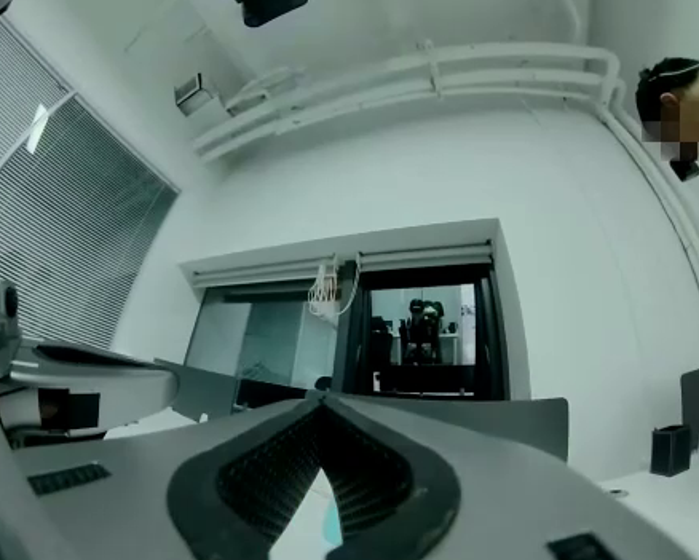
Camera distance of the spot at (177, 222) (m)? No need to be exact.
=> It's 1.69 m away.
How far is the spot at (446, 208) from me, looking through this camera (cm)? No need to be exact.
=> Estimated at 113 cm.
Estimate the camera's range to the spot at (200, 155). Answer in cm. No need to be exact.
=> Close to 186 cm.
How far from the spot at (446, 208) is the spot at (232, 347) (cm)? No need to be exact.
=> 173 cm
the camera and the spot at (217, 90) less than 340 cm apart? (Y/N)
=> Y
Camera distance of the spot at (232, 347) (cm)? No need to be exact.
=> 171 cm from the camera.
